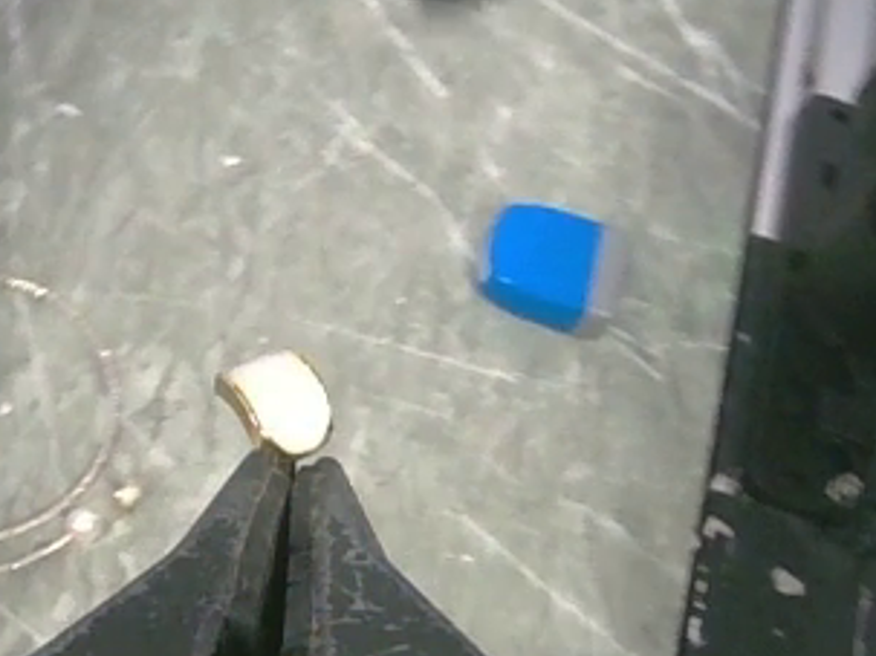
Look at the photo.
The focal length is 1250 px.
the blue block how wide
(in cm)
=> Something like 5 cm.
From this vantage point, how far off is the blue block, in cm?
=> It's about 47 cm away.
